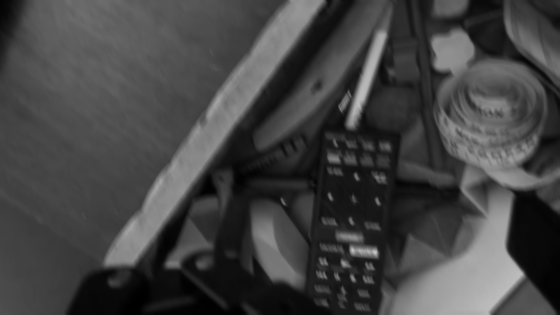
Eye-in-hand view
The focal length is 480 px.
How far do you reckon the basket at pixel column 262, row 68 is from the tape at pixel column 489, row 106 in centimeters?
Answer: Measured point to point, the basket at pixel column 262, row 68 and the tape at pixel column 489, row 106 are 15 centimetres apart.
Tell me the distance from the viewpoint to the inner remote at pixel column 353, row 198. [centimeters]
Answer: Seen from the camera, the inner remote at pixel column 353, row 198 lies at a depth of 29 centimetres.
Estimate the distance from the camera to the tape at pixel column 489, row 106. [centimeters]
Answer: As far as I can tell, the tape at pixel column 489, row 106 is 27 centimetres from the camera.
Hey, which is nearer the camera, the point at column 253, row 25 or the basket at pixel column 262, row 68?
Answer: Between the point at column 253, row 25 and the basket at pixel column 262, row 68, the lens is nearest to the basket at pixel column 262, row 68.
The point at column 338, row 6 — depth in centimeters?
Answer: The point at column 338, row 6 is at a depth of 29 centimetres.
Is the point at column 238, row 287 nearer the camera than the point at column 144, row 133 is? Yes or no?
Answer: Yes.
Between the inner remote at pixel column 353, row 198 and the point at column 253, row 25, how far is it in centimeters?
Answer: The actual distance between the point at column 253, row 25 and the inner remote at pixel column 353, row 198 is close to 12 centimetres.
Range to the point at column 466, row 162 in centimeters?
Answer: The distance from the camera to the point at column 466, row 162 is 29 centimetres.
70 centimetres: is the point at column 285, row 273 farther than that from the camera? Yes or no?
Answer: No.
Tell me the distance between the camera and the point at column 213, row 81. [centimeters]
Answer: The distance between the camera and the point at column 213, row 81 comes out to 31 centimetres.
